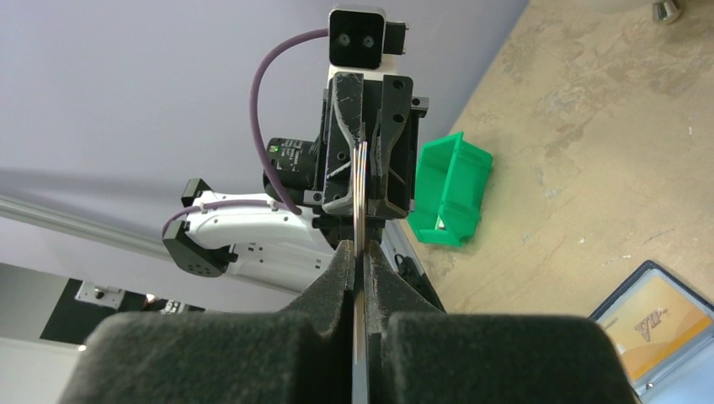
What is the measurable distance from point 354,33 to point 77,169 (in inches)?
28.96

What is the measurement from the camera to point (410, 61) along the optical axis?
75.1 cm

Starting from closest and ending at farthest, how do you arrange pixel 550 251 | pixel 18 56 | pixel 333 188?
pixel 333 188, pixel 550 251, pixel 18 56

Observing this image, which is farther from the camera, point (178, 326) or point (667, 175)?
point (667, 175)

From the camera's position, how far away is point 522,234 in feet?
1.68

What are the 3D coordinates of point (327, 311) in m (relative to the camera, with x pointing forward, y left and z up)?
(0.076, 0.008, -0.022)

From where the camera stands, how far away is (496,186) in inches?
23.41

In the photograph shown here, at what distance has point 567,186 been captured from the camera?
0.47 m

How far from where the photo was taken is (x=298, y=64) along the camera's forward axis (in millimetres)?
712

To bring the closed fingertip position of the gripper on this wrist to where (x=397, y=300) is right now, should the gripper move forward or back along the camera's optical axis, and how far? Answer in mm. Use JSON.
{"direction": "back", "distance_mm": 66}

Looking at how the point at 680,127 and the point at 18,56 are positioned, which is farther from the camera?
the point at 18,56

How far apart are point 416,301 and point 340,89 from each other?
0.20 m

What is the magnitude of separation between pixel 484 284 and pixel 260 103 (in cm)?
54.0

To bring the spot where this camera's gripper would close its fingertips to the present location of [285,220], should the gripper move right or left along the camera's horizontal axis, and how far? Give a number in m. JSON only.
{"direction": "left", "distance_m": 0.087}

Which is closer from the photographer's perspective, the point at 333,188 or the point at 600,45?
the point at 333,188

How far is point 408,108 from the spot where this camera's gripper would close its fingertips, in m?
0.13

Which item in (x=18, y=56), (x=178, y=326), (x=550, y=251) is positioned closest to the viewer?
(x=178, y=326)

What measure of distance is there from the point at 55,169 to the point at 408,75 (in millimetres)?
742

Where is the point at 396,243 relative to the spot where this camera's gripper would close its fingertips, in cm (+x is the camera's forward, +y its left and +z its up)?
(66.6, -7.3, -6.4)

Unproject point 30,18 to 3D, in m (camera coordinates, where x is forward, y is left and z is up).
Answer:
(0.598, 0.549, 0.312)

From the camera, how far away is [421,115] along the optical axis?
28.2 centimetres

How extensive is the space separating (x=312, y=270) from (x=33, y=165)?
62.2 centimetres

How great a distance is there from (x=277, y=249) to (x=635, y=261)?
42.9cm

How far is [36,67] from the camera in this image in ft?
2.07

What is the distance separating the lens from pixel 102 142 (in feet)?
2.34

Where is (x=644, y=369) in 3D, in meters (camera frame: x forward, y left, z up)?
(0.324, -0.252, -0.145)

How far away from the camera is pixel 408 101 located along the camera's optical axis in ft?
0.81
